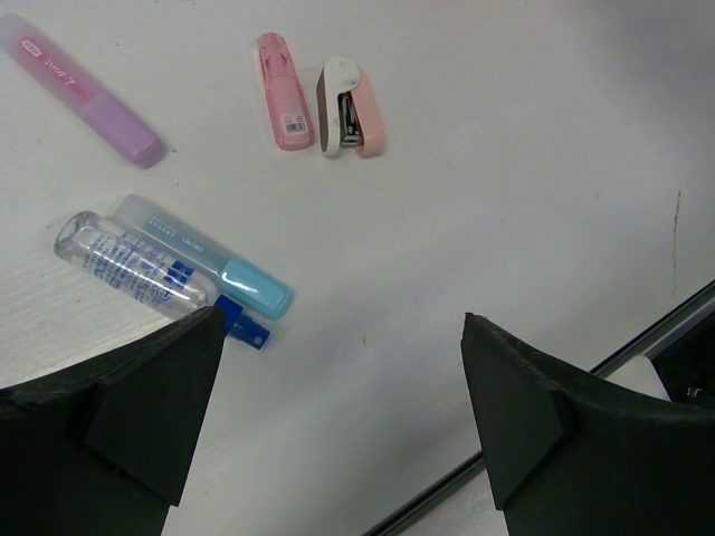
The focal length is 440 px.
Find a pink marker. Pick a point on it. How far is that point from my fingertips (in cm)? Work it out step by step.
Where the fingertips would meet: pixel (339, 321), depth ≈ 14.9 cm
Pink marker: pixel (24, 41), depth ≈ 26.1 cm
Forward = object depth - fingertip depth = 26.1 - 14.9 = 11.2 cm
Right of the fingertips ≈ -19.4 cm
Down from the fingertips ≈ -15.5 cm
Distance = √(forward² + right² + down²) = √(11.2² + (-19.4)² + (-15.5)²) = 27.2 cm
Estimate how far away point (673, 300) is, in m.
0.378
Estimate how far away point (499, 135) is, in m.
0.355
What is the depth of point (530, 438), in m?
0.089
